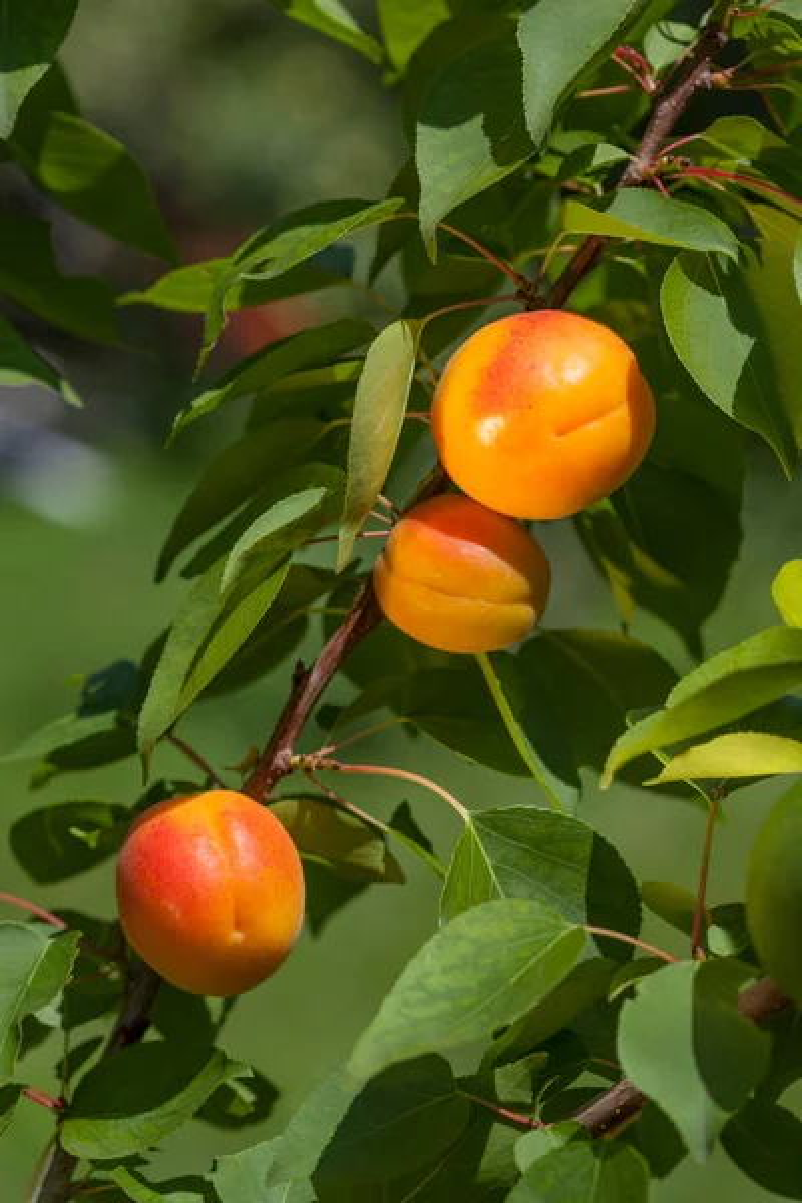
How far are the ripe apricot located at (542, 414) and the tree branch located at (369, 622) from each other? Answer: 8.1 cm
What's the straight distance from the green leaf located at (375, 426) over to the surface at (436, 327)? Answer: 11.9 cm
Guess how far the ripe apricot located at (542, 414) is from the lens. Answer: 55.3 cm
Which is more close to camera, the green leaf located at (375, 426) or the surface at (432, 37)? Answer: the green leaf located at (375, 426)
